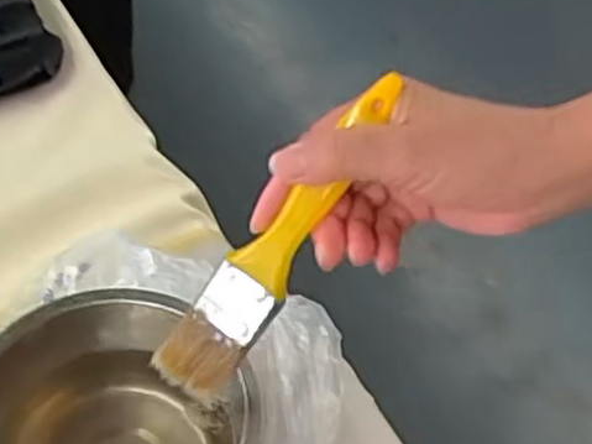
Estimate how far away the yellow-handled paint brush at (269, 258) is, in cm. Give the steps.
Edge pixels: (402, 75), (171, 385)
Physical size across the view ≈ 18.3 cm
Size in pixels = √((402 − 171)² + (385 − 75)²) = 387 px
Focal length ≈ 840 px
Depth = focal length × physical size / size in pixels = 840 × 18.3 / 387 = 39.7 cm
